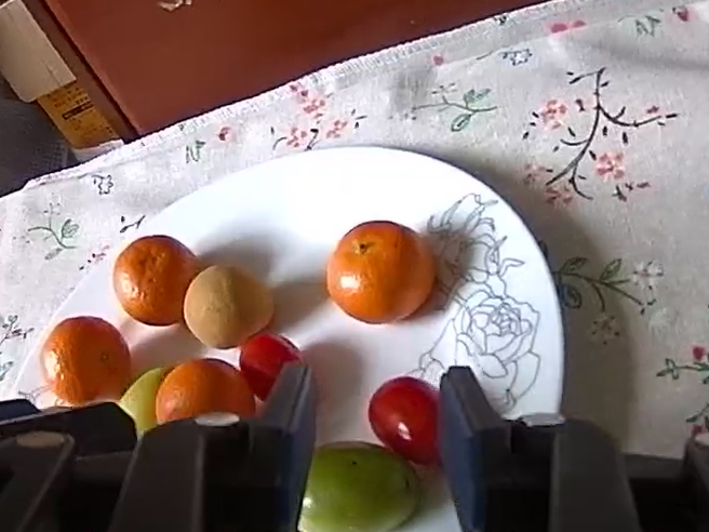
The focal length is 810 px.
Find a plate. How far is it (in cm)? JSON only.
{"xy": [486, 225], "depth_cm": 25.3}
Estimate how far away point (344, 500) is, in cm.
19.1
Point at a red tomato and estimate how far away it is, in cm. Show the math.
Pixel: (402, 417)
Endpoints: (402, 375), (404, 460)
Span in pixels = sqrt((404 - 402)**2 + (460 - 375)**2) = 85 px
Real span ~ 2.3 cm
Depth = focal length * real span / span in pixels = 810 * 2.3 / 85 = 21.9 cm
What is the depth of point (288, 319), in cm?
27.3
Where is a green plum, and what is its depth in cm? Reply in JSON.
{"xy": [359, 492], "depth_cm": 19.1}
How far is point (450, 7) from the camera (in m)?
0.33
